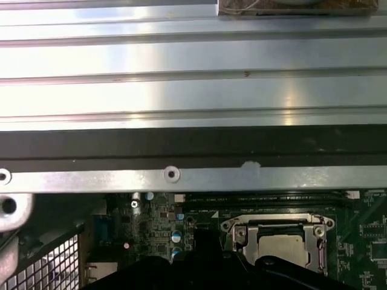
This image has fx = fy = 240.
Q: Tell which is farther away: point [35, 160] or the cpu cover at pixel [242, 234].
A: cpu cover at pixel [242, 234]
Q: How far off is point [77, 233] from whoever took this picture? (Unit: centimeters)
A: 17.9
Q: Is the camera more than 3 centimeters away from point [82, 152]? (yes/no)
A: Yes.
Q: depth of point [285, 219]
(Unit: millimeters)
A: 213
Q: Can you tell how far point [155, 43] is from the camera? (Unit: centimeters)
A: 24.5
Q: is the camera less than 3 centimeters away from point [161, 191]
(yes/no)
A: No.
